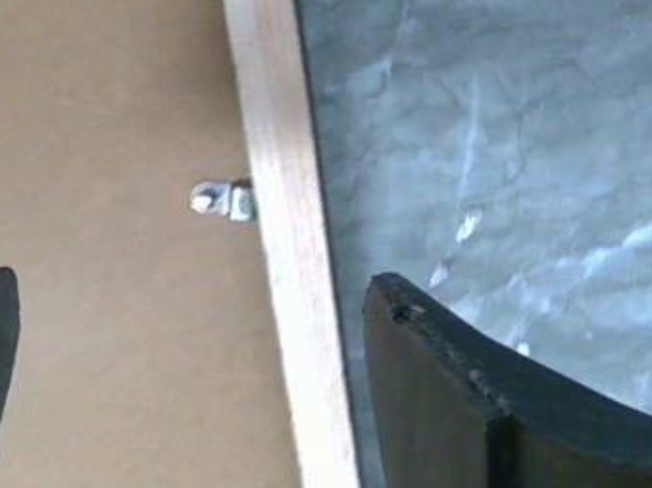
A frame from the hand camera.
1. If I'm looking through this camera, how far away is the spot at column 389, row 408?
Options: 0.02 m | 0.13 m | 0.07 m | 0.03 m
0.13 m
2. Checking: how far is the spot at column 354, row 75 from my camera right now?
Options: 0.20 m | 0.06 m | 0.11 m | 0.03 m
0.20 m
3. Is the spot at column 329, row 87 in excess of 0.1 m from the lens?
Options: Yes | No
Yes
4. Check whether the distance from the camera to the spot at column 195, row 463 is below 0.5 m.
Options: No | Yes
Yes
5. How far is the spot at column 451, row 152 from me, looking through this camera?
Options: 0.39 m | 0.21 m
0.21 m
